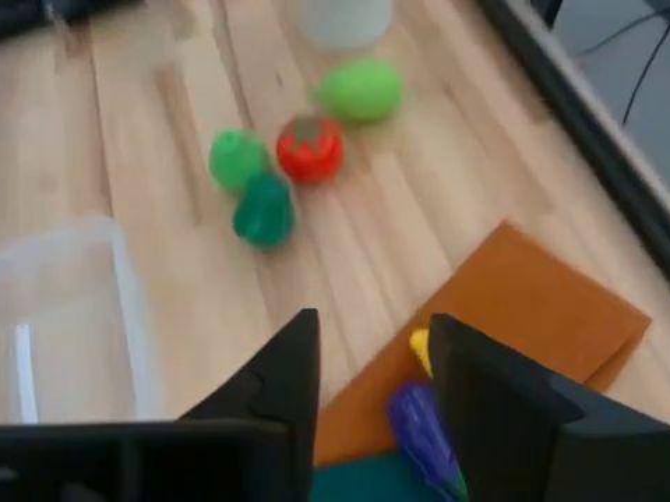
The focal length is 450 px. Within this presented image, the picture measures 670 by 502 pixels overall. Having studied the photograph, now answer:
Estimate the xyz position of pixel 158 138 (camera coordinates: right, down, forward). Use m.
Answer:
(-0.171, -0.109, 0.435)

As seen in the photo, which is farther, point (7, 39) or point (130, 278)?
point (7, 39)

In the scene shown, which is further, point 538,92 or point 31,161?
point 31,161

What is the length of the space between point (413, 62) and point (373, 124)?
8.1 cm

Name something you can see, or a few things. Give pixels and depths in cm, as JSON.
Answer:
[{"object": "orange cloth", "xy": [525, 314], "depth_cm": 31.3}]

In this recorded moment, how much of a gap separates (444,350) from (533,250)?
263 millimetres

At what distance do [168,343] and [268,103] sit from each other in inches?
9.42

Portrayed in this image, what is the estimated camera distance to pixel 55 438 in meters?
0.035

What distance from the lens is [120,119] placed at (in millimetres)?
453

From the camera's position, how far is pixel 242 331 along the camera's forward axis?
13.68 inches

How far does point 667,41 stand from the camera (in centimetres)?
143.4

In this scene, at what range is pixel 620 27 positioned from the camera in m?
1.485

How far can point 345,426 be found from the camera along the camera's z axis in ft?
0.978

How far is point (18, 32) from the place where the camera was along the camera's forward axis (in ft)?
1.713

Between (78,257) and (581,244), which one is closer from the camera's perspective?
(581,244)

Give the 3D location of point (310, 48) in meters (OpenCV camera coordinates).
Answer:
(-0.025, -0.204, 0.457)

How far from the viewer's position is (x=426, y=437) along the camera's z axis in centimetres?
27.1

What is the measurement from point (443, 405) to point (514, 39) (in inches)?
16.30
